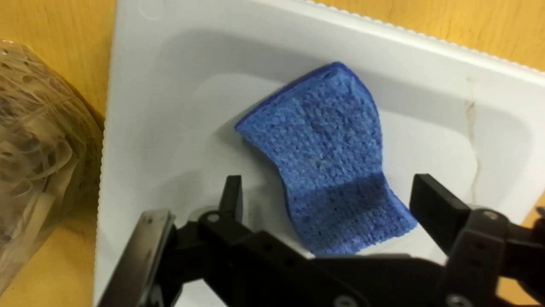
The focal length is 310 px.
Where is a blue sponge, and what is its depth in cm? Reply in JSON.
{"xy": [327, 132], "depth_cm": 16.5}
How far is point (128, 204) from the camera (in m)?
0.203
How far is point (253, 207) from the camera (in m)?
0.205
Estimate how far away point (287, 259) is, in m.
0.090
